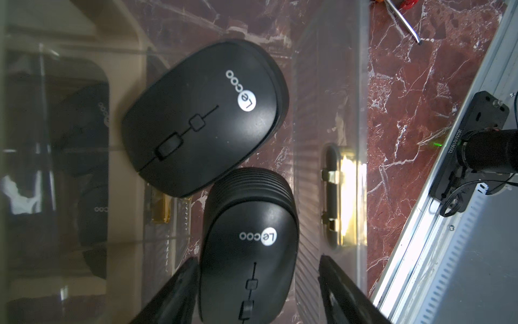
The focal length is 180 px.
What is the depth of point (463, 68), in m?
0.33
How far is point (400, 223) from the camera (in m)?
0.32
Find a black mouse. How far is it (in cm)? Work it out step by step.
Pixel: (202, 118)
Endpoints: (136, 170), (275, 62)
Size in the image = sqrt((275 - 136)^2 + (170 - 62)^2) = 176 px
Actual size: about 9.1 cm
Depth = focal length * actual size / size in the image = 180 * 9.1 / 176 = 9.3 cm
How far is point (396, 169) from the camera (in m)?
0.32
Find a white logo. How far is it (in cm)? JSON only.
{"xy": [247, 101], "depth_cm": 9.1}
